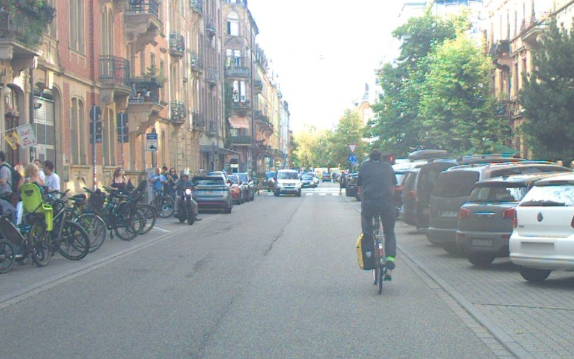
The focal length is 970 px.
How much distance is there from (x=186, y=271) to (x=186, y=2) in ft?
149

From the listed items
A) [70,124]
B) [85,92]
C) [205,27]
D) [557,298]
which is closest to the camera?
[557,298]

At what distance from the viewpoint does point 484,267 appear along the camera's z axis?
15.5 metres

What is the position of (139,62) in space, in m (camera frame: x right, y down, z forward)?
(-6.49, -4.89, 43.15)

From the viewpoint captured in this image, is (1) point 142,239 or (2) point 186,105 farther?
(2) point 186,105

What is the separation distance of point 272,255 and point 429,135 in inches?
1957

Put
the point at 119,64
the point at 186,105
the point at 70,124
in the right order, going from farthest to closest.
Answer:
the point at 186,105 > the point at 119,64 > the point at 70,124

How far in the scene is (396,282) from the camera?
501 inches

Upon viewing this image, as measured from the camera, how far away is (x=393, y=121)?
219 ft

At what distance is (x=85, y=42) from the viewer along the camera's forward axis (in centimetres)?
3380

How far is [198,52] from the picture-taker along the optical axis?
214 ft

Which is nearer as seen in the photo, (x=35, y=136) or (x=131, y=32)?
(x=35, y=136)

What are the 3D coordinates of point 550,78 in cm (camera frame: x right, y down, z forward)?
(971, -354, 3536)

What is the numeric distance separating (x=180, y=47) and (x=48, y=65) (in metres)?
27.4

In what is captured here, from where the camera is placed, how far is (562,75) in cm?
3535

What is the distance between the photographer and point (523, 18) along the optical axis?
5636 centimetres

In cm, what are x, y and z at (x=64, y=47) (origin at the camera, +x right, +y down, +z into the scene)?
(-699, -397, 3091)

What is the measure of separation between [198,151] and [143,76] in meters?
19.5

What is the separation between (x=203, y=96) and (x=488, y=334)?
59.8 meters

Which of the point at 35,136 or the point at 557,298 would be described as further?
the point at 35,136

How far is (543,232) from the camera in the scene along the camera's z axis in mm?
12666

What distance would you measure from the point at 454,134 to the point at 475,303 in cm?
4534

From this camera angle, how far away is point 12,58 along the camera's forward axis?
78.3ft
